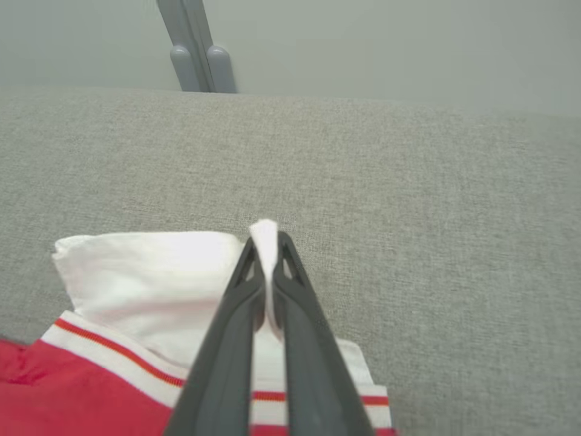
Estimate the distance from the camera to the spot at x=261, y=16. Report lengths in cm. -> about 43.5 cm
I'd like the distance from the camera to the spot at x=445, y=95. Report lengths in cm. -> about 50.9 cm
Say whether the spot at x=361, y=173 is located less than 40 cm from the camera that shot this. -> yes
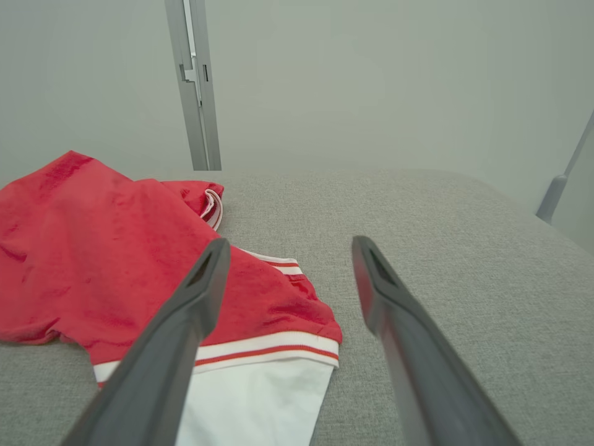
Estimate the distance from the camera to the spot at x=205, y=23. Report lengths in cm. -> about 63.9 cm
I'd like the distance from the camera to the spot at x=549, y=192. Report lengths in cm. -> about 90.6 cm
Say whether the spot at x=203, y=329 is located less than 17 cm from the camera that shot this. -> yes
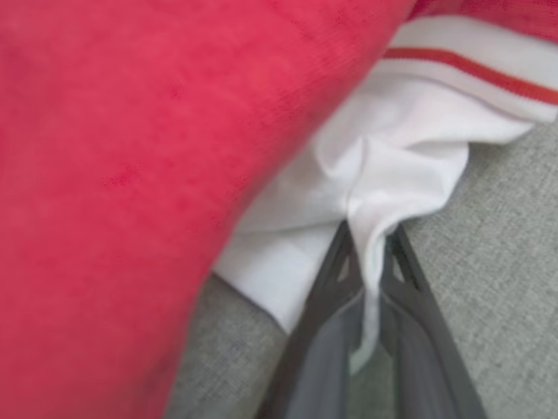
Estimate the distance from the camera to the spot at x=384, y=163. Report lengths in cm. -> about 9.0 cm
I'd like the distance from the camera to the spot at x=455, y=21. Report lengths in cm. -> about 8.4 cm
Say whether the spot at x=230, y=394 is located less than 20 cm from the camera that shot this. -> yes
